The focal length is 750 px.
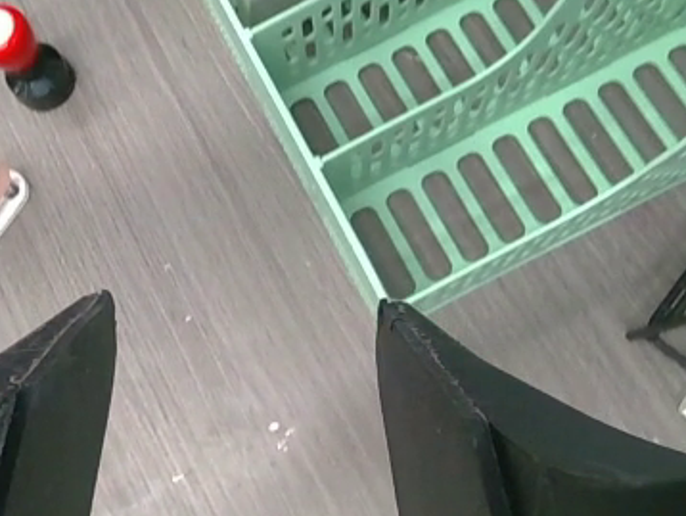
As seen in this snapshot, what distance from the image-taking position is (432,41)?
1.545 ft

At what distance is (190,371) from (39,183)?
0.513ft

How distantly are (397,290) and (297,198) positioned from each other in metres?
0.081

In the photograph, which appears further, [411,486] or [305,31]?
[305,31]

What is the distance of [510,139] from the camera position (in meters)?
0.458

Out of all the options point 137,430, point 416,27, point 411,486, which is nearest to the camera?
point 411,486

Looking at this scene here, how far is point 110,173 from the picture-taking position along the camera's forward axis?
0.460 metres

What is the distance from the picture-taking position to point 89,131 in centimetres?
46.7

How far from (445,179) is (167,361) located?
196 millimetres

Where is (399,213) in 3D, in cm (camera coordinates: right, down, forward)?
(3.2, -2.6, 45.0)

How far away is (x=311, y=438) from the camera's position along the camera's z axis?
0.427 metres

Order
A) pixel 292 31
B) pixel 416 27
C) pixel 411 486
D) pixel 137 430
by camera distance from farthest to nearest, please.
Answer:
pixel 416 27 > pixel 137 430 > pixel 292 31 > pixel 411 486

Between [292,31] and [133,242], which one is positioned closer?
[292,31]

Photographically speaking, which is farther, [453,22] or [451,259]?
[453,22]

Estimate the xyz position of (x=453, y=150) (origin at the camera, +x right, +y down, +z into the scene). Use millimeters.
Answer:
(64, -64, 454)

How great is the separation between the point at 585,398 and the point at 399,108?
0.644 ft

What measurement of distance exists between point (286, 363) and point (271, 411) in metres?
0.028

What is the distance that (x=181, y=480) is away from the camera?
423 mm

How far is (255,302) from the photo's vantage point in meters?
0.443

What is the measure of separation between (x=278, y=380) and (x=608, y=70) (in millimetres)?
269

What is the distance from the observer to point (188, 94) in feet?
1.542

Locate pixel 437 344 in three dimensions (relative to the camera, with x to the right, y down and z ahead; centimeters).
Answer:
(1.4, 1.3, 11.8)

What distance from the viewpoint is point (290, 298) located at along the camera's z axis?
1.453 feet
